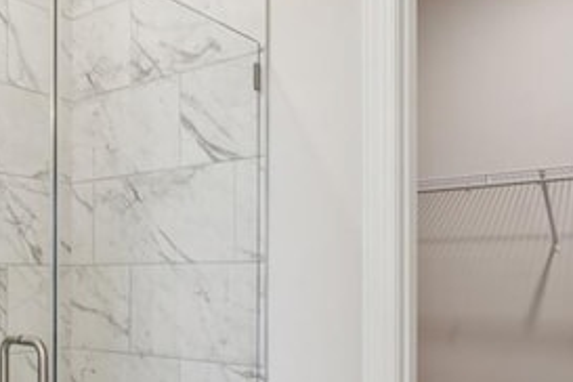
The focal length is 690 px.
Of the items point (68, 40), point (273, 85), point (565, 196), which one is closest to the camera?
point (68, 40)

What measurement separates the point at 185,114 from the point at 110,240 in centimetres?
42

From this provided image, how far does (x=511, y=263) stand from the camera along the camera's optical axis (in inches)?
125

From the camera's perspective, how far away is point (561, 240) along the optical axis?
3.08 meters

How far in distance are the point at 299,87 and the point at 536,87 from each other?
64.1 inches

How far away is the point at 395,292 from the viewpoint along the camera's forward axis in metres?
1.75

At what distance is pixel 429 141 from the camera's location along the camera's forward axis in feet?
11.5

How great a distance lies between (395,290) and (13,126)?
118 centimetres

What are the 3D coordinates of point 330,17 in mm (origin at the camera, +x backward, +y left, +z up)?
(-1939, -102, 446)

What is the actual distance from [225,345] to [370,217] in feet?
1.73

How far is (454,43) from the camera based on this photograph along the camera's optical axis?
11.4 feet

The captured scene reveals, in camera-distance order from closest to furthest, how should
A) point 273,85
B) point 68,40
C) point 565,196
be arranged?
point 68,40 < point 273,85 < point 565,196

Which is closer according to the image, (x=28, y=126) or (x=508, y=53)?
(x=28, y=126)

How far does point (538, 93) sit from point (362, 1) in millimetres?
1593

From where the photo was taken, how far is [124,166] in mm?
1760

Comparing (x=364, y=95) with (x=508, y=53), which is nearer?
(x=364, y=95)

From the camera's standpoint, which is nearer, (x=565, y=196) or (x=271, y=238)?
(x=271, y=238)

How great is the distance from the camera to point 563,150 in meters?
3.14

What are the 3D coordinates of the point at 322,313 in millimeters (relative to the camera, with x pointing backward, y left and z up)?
(-1847, -91, -328)

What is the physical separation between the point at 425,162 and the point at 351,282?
1.79 metres

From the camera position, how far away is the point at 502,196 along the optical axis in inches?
128

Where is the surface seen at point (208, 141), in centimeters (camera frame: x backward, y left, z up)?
(-193, 22, 13)

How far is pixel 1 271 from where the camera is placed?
187 centimetres
